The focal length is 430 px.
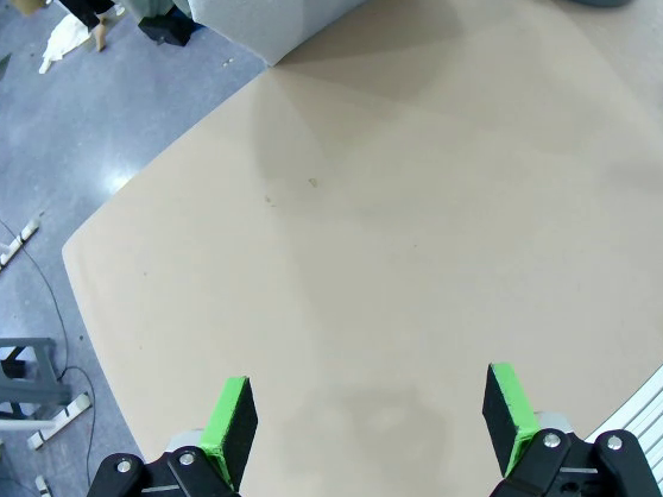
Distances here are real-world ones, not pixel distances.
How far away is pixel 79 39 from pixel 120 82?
648mm

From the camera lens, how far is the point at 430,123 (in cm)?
46.2

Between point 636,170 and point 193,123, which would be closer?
point 636,170

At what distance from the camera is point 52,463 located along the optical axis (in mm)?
1483

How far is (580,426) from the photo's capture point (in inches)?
13.64

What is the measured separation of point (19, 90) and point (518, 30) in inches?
117.36

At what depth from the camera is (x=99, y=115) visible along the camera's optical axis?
1.862 m

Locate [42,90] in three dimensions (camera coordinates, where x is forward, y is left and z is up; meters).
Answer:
(2.088, 1.773, 0.961)

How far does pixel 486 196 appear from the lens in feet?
1.399

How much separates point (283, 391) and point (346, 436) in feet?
0.265

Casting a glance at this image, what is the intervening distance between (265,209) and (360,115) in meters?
0.156

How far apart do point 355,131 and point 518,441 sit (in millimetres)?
431

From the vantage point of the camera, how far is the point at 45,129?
1.976 meters

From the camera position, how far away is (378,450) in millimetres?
392

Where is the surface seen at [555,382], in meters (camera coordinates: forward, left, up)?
(0.365, -0.218, -0.130)

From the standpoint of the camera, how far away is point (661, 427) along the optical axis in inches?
12.59

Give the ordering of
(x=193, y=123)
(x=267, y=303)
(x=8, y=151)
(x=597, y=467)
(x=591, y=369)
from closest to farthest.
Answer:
(x=597, y=467) → (x=591, y=369) → (x=267, y=303) → (x=193, y=123) → (x=8, y=151)

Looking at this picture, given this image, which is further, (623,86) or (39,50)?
(39,50)

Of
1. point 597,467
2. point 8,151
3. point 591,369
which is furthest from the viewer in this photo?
point 8,151

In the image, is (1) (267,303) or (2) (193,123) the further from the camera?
(2) (193,123)

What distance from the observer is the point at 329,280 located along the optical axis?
1.467 ft

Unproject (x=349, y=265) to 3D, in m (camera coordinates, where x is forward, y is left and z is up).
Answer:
(0.446, -0.019, -0.018)

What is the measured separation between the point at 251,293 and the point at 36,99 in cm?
255.3
